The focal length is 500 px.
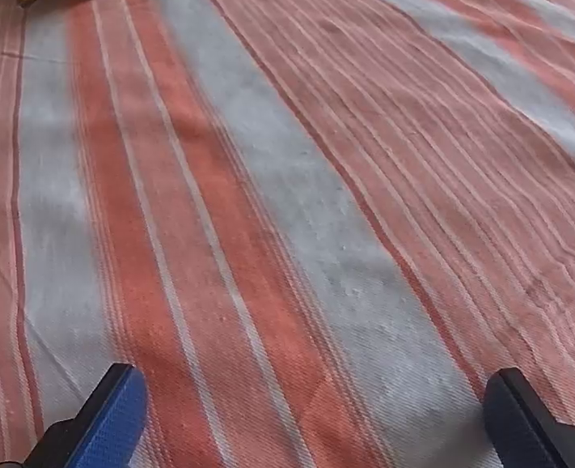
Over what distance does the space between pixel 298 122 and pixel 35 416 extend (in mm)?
131

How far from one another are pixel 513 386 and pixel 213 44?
0.191 m

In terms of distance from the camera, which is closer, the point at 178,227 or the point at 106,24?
the point at 178,227

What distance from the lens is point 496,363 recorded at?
11.8 cm

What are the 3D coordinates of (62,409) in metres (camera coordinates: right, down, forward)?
(-0.060, 0.046, 0.116)

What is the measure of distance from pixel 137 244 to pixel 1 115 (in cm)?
11.6

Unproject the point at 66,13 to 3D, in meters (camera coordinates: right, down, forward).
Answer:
(-0.133, -0.131, 0.256)

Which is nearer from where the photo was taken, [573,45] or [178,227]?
[178,227]

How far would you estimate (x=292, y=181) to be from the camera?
0.526ft

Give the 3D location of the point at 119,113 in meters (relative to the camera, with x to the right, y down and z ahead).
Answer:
(-0.068, -0.048, 0.189)

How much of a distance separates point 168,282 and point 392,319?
0.063m

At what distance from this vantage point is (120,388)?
103 mm

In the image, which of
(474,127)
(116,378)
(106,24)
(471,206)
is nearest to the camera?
(116,378)

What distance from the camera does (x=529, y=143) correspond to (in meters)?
0.168

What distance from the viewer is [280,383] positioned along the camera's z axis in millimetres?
119

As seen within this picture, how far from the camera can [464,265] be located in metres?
0.137

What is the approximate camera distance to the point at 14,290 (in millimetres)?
139

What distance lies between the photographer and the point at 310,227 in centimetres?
14.9

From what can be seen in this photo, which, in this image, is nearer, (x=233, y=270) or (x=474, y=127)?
(x=233, y=270)

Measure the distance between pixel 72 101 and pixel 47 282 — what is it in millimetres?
94

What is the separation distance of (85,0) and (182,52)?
109mm

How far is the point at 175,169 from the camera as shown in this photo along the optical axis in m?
0.167

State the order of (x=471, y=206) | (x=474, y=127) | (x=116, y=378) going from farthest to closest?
(x=474, y=127) > (x=471, y=206) > (x=116, y=378)
